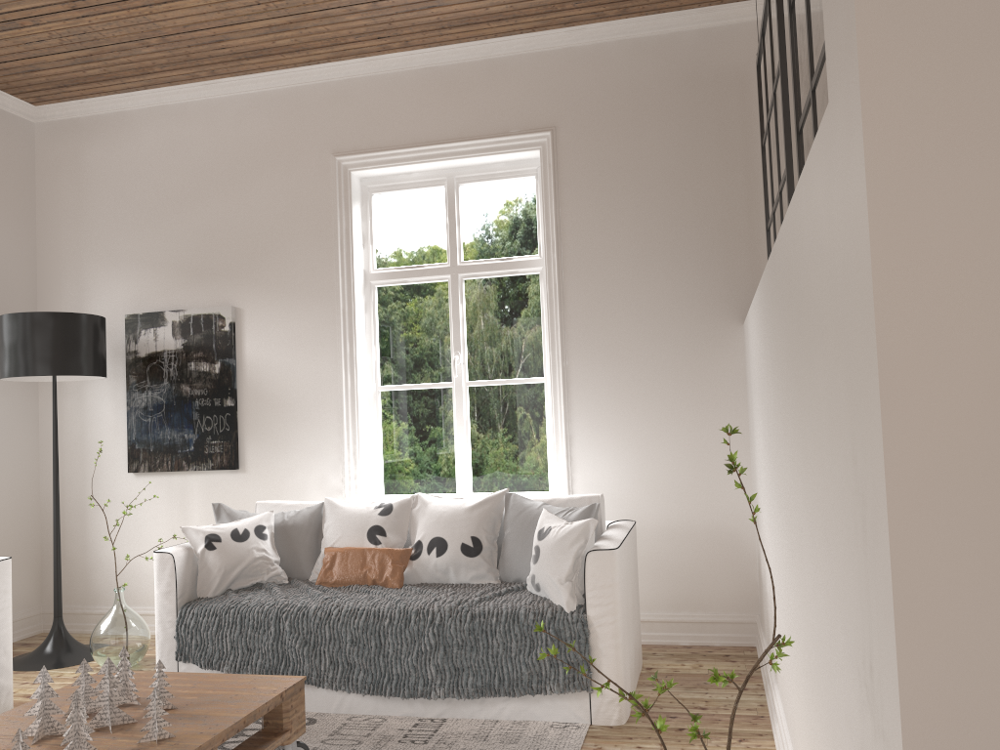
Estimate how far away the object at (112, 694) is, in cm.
246.2
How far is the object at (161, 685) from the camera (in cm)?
259.5
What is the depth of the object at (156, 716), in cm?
233.4
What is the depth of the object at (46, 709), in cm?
240.9
